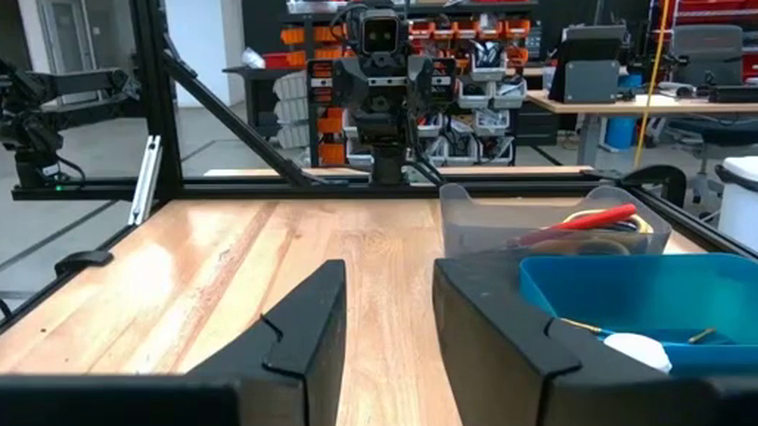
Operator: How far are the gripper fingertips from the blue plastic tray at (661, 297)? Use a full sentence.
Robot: The gap from the gripper tips to the blue plastic tray at (661, 297) is around 0.402 m.
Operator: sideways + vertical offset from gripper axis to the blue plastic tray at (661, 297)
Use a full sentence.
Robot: In the gripper's frame, pointing the fingers straight at the blue plastic tray at (661, 297) calls for a shift of 0.263 m to the right and 0.167 m down.
